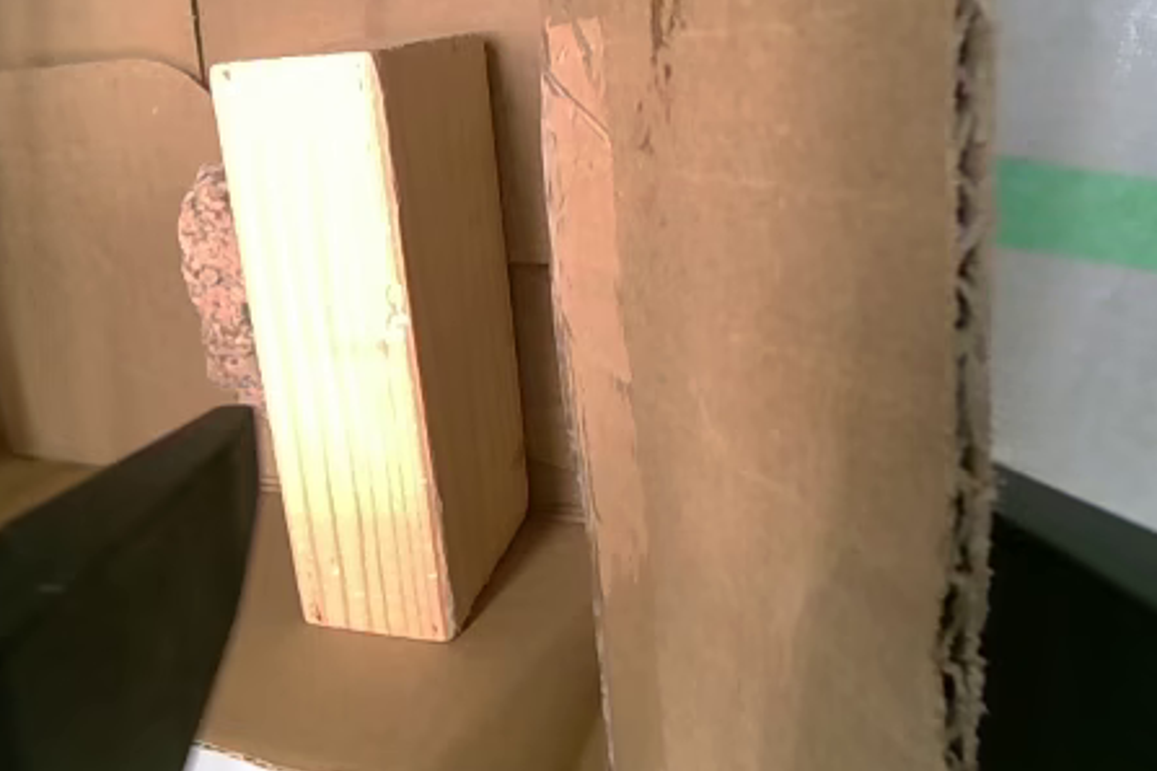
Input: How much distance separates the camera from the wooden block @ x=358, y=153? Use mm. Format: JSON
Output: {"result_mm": 183}
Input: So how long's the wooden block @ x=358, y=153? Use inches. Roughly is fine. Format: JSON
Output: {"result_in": 5}
